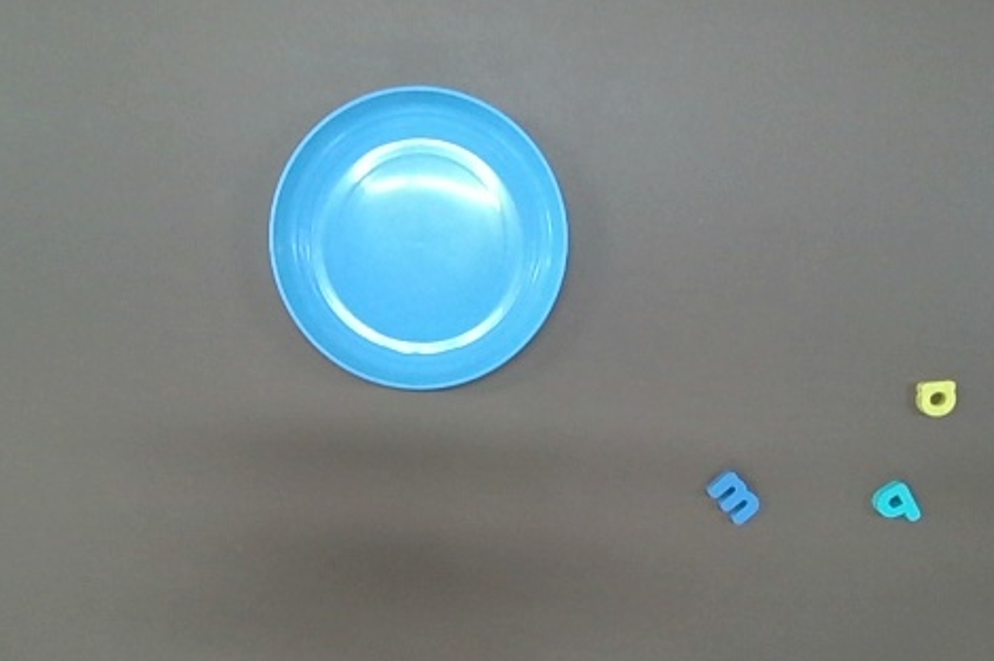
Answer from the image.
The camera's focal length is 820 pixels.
Question: Confirm or deny: the blue plate at (420, 223) is wider than 3.8 in.
Answer: Yes.

